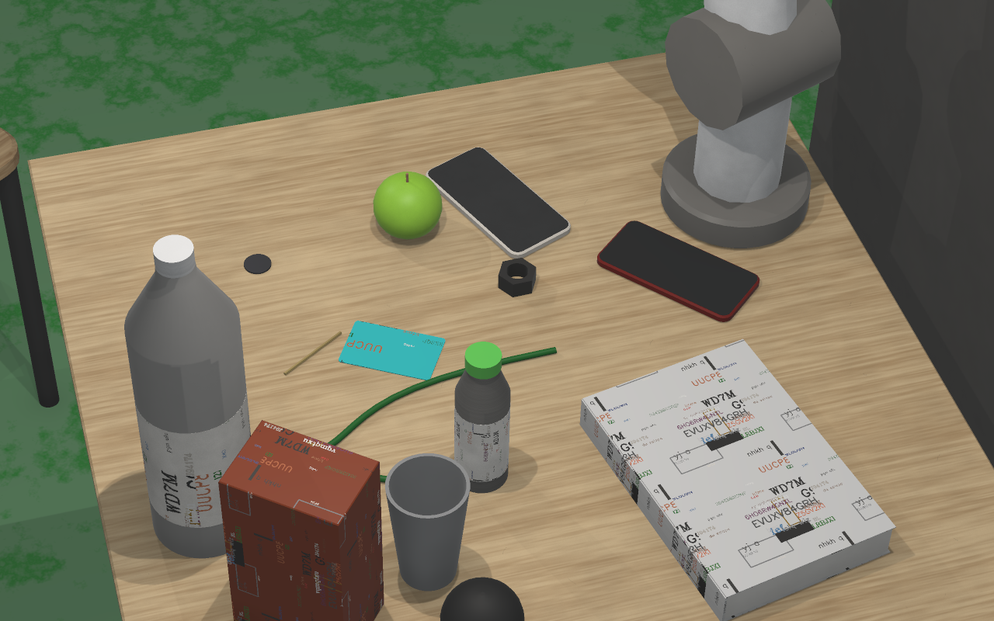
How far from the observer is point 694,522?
180.2 cm

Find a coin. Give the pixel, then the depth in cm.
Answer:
[257,264], 205.3 cm

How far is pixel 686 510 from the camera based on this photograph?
1.81 m

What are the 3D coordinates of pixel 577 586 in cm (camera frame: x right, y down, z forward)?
(6.6, 22.6, 179.6)

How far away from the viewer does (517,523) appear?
1841 millimetres

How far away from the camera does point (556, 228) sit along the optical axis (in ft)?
6.84

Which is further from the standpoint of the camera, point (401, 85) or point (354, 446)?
point (401, 85)

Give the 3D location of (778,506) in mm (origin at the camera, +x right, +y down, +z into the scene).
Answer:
(233, 162, 1815)

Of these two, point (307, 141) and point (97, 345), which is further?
point (307, 141)

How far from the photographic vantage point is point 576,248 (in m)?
2.08

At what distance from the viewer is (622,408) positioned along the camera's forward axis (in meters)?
1.89

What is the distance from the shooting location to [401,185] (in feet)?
6.72

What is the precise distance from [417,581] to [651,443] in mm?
238

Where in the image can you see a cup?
(428, 536)

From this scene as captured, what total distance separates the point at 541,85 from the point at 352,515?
74.1cm

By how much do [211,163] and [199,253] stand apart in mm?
128

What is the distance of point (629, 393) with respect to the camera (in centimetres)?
190.2

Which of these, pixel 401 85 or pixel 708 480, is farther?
pixel 401 85

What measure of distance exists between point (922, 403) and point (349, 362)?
1.679 feet
